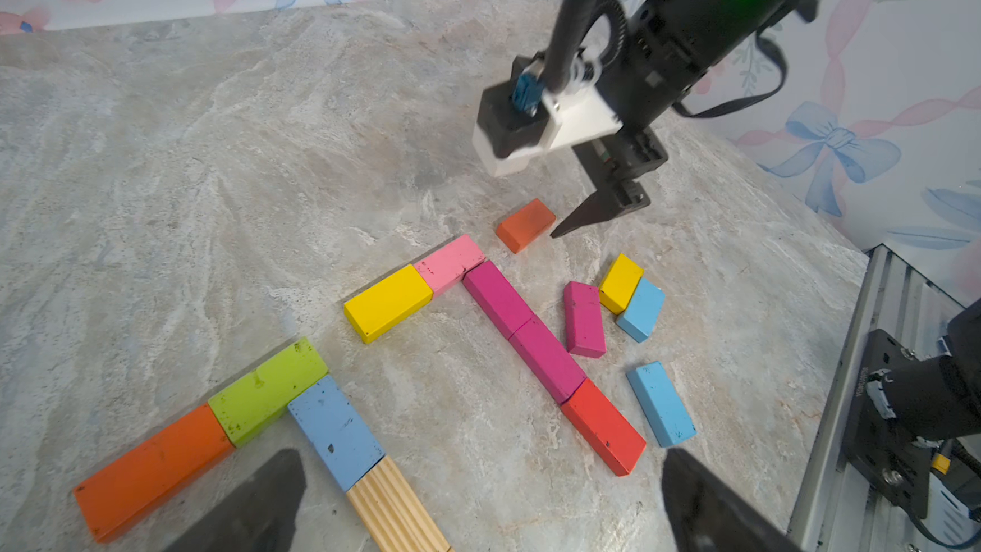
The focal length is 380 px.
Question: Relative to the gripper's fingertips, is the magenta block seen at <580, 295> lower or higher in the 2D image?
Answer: Higher.

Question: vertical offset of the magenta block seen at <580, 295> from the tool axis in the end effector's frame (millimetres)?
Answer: Down by 101 mm.

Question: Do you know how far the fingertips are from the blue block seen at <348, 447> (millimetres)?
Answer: Around 166 mm.

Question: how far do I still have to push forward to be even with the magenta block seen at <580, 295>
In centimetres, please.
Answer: Around 22.2 cm.

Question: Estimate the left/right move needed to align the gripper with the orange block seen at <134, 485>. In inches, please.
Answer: Left by 7.0 in.

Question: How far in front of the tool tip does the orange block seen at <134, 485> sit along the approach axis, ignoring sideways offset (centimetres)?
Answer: Around 5.8 cm.

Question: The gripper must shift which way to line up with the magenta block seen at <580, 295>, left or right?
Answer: Right.

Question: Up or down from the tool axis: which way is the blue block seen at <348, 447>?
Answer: Down.

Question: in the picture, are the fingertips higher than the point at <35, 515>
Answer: Yes.

